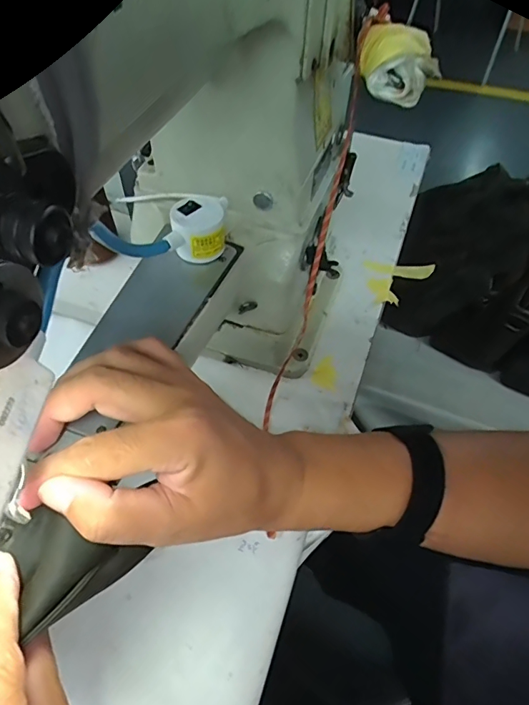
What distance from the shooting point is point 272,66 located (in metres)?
0.266

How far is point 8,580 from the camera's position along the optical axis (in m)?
0.196

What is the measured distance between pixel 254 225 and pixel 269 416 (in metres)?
0.162

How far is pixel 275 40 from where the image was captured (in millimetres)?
252

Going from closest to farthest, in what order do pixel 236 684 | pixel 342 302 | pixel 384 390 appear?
pixel 236 684, pixel 342 302, pixel 384 390

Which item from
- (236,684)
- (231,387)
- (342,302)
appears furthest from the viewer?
(342,302)

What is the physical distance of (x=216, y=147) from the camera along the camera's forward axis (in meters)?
0.326

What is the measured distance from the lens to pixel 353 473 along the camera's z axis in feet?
0.871

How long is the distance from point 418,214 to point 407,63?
46.9 cm

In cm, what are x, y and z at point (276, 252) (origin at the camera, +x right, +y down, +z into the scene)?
(0.9, -7.5, 35.3)

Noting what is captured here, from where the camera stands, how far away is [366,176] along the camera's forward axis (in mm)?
643

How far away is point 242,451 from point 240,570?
0.151m

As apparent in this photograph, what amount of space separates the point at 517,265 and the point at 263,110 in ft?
1.416

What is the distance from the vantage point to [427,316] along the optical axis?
0.673 m

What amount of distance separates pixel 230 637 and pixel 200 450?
17.5 cm

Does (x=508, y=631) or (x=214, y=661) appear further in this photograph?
(x=508, y=631)

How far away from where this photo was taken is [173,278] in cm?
32.3

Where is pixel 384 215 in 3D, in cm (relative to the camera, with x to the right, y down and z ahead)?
(15.6, -17.7, 60.3)

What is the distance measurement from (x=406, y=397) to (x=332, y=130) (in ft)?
1.405

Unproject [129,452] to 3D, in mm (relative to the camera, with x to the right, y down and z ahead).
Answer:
(-62, 45, 212)

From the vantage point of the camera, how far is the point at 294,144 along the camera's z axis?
0.300 meters
